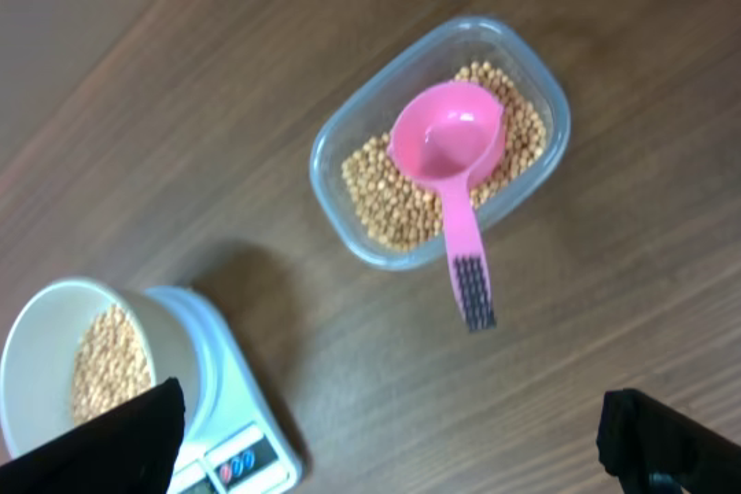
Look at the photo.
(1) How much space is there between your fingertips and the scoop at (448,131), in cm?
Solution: about 24.5 cm
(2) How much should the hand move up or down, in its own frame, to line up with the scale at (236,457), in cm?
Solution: 24.7 cm down
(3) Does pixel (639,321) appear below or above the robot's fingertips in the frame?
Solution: above
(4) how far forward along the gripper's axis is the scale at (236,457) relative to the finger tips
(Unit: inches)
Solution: about 7.6 in
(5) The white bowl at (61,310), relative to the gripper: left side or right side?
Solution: left
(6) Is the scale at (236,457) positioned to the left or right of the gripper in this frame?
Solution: left
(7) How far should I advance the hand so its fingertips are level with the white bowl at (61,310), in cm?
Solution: about 23.7 cm
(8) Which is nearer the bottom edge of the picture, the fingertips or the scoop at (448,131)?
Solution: the fingertips
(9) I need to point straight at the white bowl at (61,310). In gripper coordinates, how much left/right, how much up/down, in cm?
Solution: 28.3 cm to the left, 13.0 cm down
